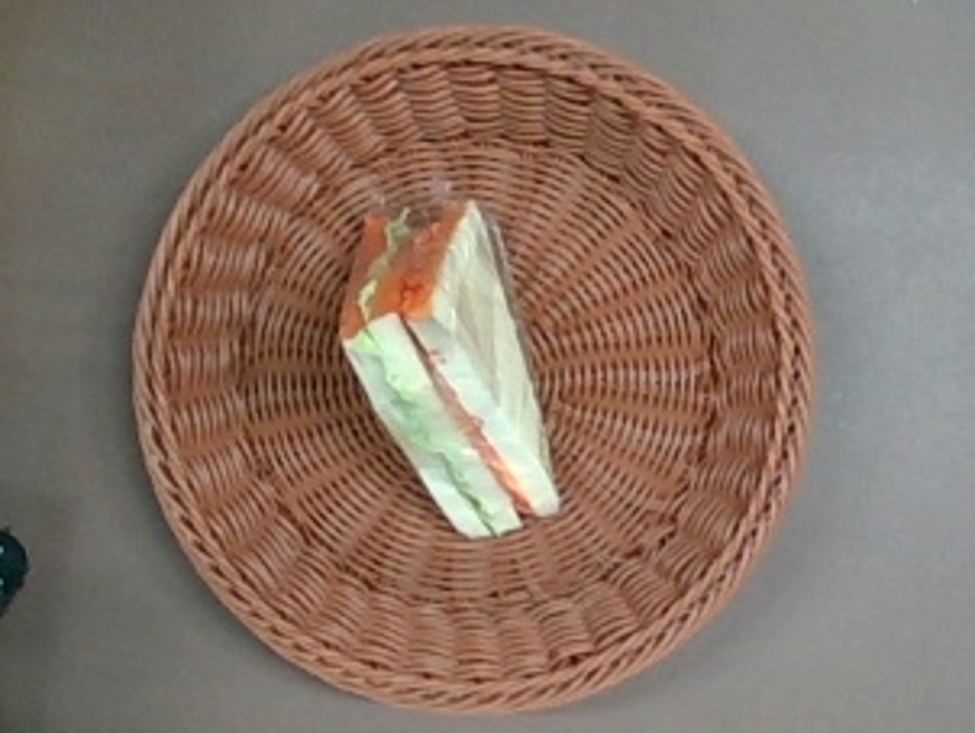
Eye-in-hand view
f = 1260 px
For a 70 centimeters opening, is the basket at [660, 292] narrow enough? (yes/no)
yes
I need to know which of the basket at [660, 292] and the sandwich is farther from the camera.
the basket
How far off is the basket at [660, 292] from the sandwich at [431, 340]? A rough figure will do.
15 centimeters
